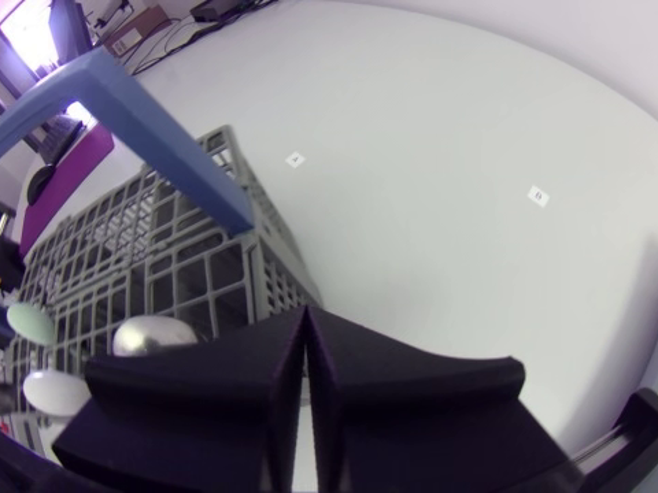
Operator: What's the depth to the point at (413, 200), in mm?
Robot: 247 millimeters.
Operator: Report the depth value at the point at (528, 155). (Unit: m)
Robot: Its depth is about 0.237 meters.
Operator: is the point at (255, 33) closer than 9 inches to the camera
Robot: no
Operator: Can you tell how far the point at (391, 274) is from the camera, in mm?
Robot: The point at (391, 274) sits about 224 millimeters away.
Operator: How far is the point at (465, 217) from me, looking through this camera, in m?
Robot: 0.228 meters, roughly.
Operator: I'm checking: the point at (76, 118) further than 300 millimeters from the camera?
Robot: yes
